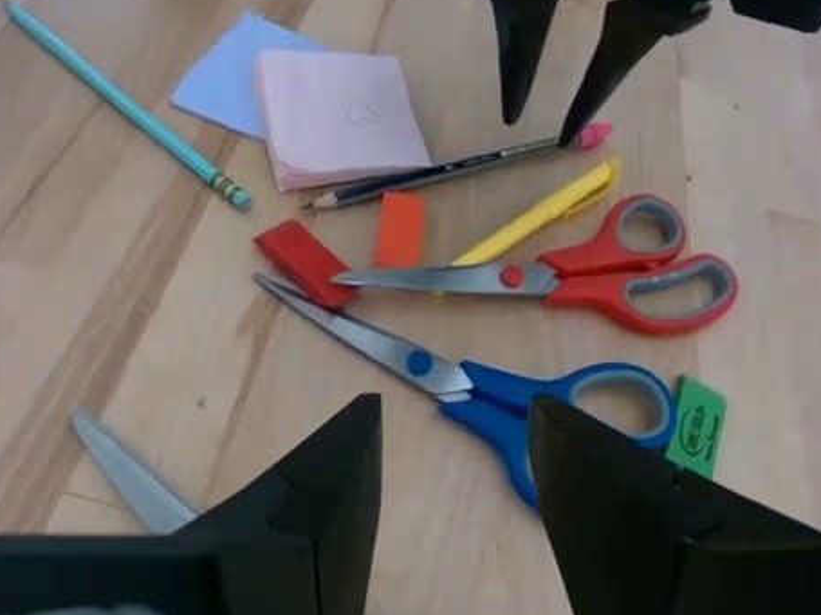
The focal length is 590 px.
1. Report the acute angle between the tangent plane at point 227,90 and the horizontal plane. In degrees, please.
2 deg
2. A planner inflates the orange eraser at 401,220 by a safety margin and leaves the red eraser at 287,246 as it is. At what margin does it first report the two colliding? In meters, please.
0.013 meters
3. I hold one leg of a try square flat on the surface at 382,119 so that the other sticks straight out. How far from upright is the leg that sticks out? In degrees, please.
7 deg
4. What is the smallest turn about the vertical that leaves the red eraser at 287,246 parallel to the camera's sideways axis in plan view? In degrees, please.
43 deg
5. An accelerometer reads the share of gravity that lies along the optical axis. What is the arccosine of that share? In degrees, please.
32 deg
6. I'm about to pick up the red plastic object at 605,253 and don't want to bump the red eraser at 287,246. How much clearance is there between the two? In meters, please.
0.086 meters
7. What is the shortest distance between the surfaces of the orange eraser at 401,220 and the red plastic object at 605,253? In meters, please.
0.052 meters
